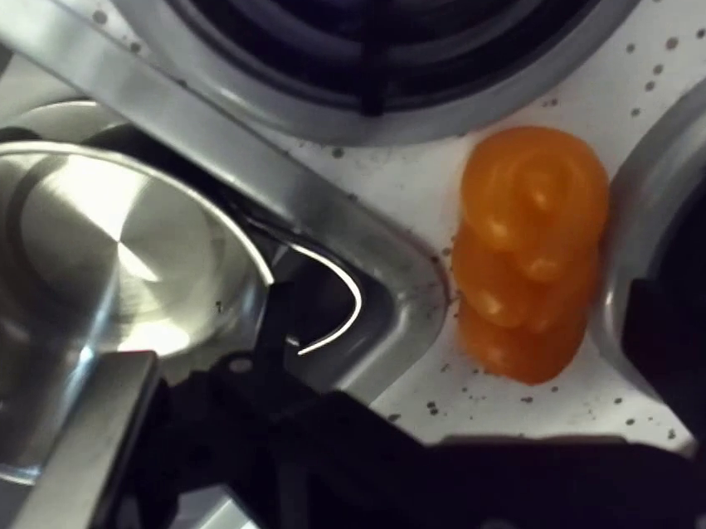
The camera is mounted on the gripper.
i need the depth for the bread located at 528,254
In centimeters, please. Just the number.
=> 14.7
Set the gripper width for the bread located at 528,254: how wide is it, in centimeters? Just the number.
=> 3.7
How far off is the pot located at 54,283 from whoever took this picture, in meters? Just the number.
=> 0.238
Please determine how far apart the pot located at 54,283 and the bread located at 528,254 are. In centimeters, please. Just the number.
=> 18.5
